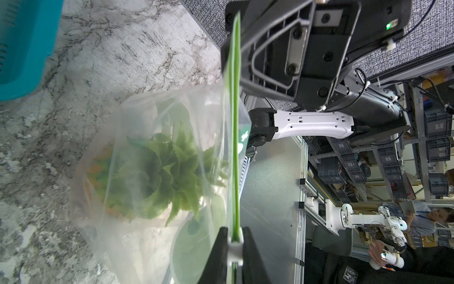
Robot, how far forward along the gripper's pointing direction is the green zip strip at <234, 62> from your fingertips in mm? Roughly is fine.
19mm

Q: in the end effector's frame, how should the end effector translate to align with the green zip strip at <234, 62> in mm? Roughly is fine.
1mm to the right, then 87mm up

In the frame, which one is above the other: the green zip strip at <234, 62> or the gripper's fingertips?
the green zip strip at <234, 62>

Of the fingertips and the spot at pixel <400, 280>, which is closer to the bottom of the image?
the spot at pixel <400, 280>

